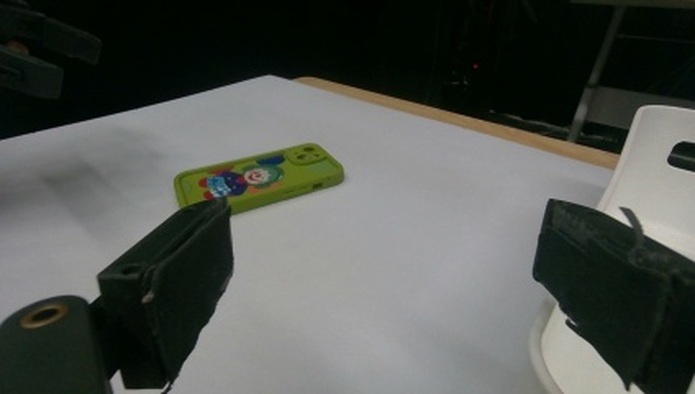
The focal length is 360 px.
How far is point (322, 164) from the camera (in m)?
0.35
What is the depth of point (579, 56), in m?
1.80
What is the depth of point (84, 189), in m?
0.34
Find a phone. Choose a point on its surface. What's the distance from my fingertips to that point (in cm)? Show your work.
Where the fingertips would meet: at (375, 217), depth ≈ 11.2 cm
Phone: at (271, 176), depth ≈ 33.7 cm
Forward = object depth - fingertip depth = 33.7 - 11.2 = 22.5 cm
Right of the fingertips ≈ -8.0 cm
Down from the fingertips ≈ -2.5 cm
Straight-line distance = √(forward² + right² + down²) = √(22.5² + (-8.0)² + (-2.5)²) = 24.0 cm
